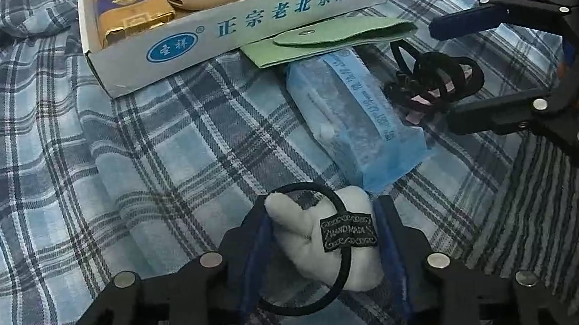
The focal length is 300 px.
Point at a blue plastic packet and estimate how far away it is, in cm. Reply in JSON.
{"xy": [359, 114], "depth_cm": 13.2}
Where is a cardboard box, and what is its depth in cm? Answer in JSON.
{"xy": [276, 11], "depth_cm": 18.1}
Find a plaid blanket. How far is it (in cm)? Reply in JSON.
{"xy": [80, 163], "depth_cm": 12.4}
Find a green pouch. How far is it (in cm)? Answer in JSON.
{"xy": [330, 38], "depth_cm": 15.2}
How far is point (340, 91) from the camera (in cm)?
13.9
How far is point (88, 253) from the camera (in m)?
0.101
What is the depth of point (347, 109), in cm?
13.6
